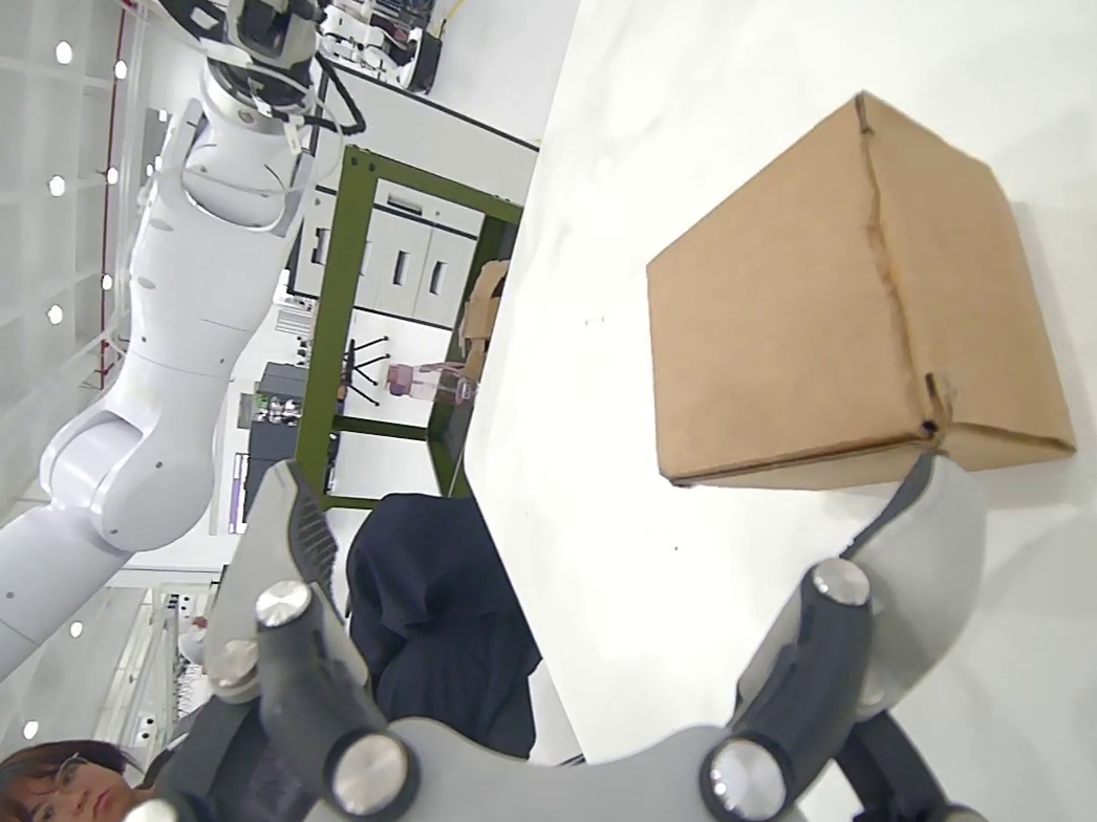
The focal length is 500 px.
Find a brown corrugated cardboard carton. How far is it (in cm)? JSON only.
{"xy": [850, 319], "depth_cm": 10.7}
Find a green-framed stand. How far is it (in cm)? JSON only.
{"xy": [323, 418], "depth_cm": 83.9}
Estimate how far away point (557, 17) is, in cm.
207.7
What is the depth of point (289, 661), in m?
0.071
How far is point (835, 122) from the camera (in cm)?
11.4
